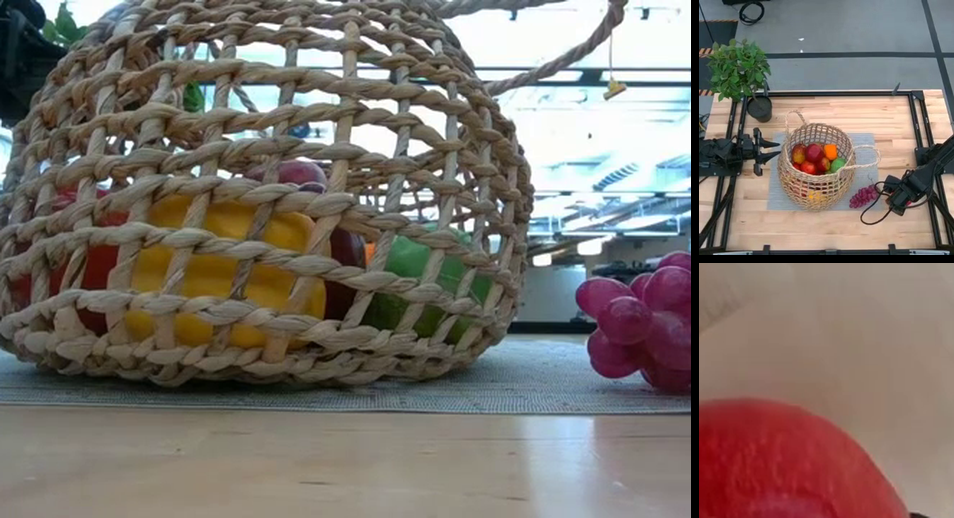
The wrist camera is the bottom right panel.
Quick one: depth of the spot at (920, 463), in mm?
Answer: 143 mm
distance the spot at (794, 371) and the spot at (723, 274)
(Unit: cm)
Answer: 3.0 cm
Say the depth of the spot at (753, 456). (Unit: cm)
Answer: 8.0 cm
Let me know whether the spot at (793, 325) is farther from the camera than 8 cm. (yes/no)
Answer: yes
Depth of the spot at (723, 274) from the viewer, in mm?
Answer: 115 mm
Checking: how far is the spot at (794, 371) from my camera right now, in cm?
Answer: 12.6 cm
